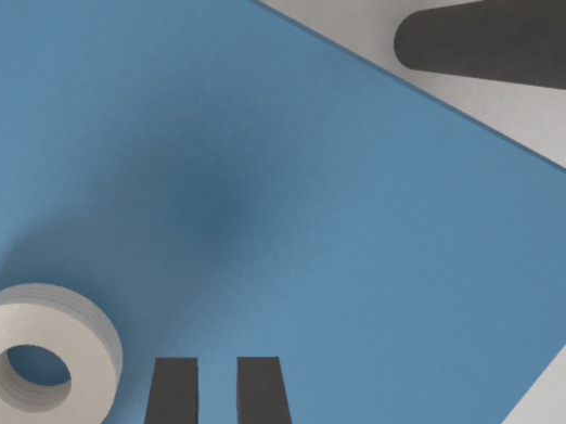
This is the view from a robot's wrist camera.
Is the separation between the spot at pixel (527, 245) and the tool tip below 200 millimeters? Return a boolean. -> true
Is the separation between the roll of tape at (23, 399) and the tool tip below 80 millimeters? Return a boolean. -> false
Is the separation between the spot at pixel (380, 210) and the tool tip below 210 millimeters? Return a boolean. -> true
